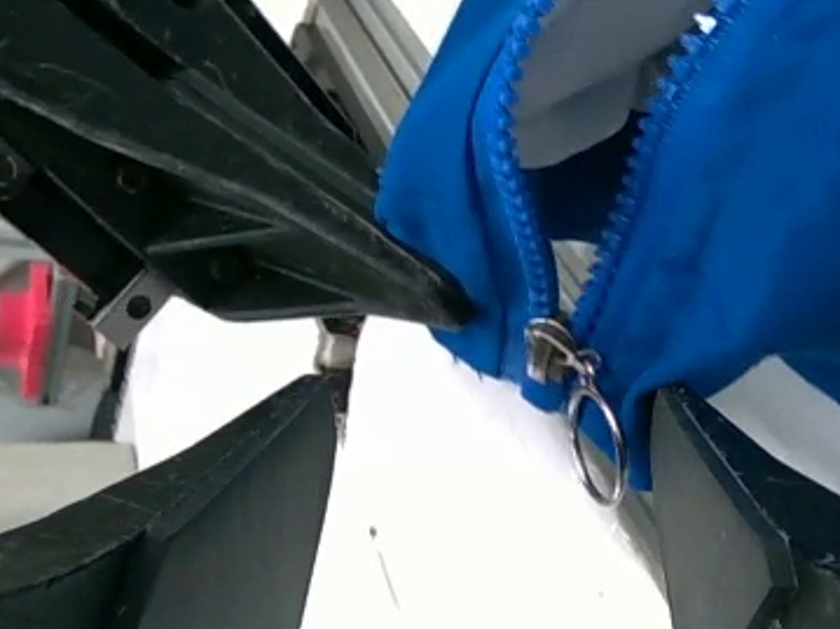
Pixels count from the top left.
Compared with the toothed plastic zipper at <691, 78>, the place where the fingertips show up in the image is lower.
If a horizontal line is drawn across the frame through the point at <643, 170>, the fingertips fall below it.
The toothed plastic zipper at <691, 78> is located 6.0 centimeters from the end effector's fingertips.
